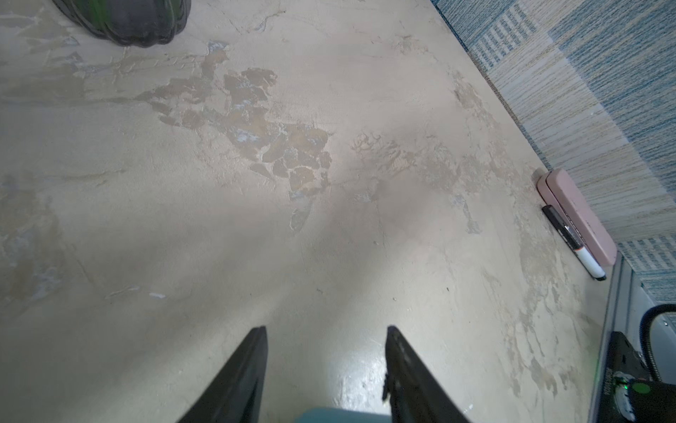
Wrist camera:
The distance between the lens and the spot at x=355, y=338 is 21 cm.
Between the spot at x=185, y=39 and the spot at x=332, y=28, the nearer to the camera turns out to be the spot at x=185, y=39.
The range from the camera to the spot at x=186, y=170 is 19 cm.
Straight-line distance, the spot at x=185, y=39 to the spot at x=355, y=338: 31 cm.
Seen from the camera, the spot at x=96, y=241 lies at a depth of 15 cm.
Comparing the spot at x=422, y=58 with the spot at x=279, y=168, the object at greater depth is the spot at x=422, y=58.
